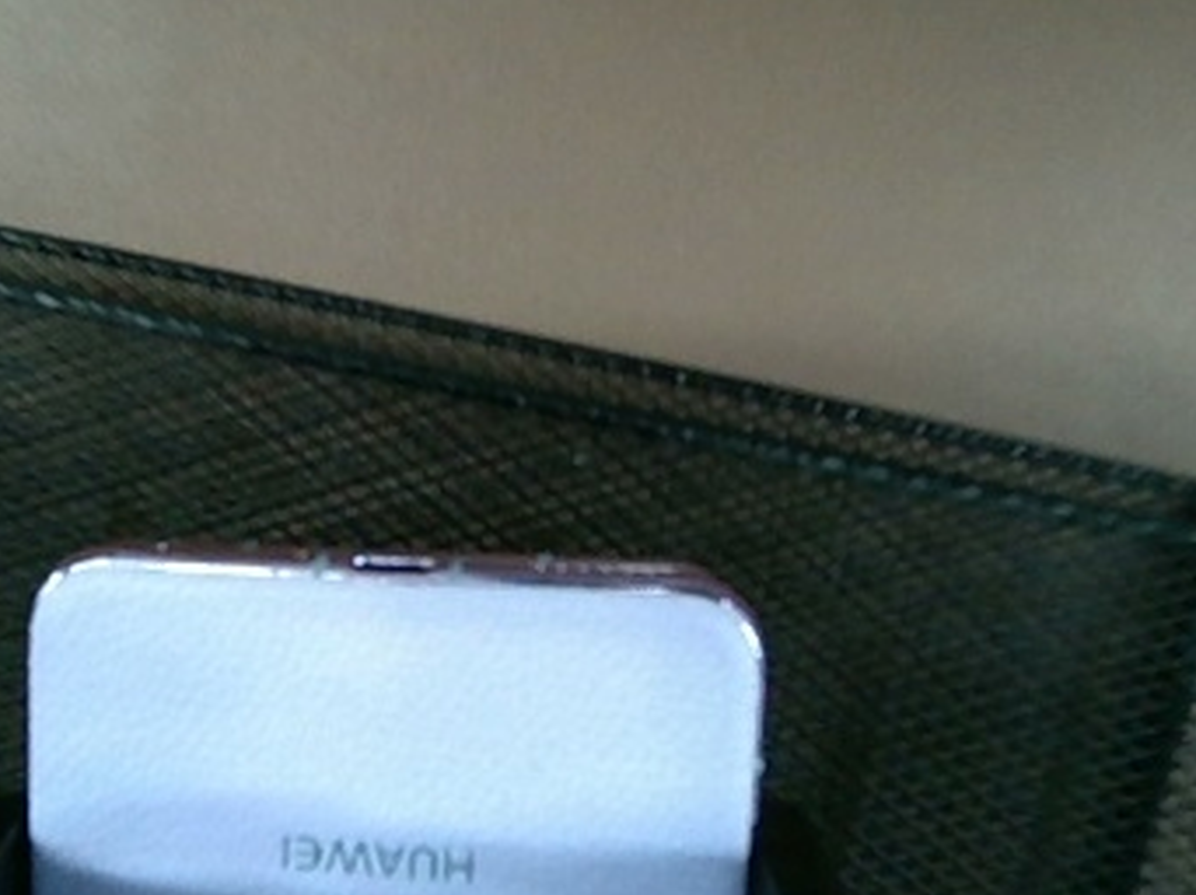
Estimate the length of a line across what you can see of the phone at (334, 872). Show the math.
Physical span ≈ 7.2 cm
Edges: (33, 872), (746, 872)
Span in the image = 746 − 33 = 713 px
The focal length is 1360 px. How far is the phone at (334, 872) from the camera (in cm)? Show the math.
Depth = focal length × physical span / span in the image = 1360 × 7.2 / 713 = 13.7 cm
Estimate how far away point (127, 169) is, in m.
0.23
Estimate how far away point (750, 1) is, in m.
0.23
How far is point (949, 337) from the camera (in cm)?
23.6
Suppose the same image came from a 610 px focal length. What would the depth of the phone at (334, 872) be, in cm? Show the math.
Depth = focal length × physical span / span in the image = 610 × 7.2 / 713 = 6.2 cm
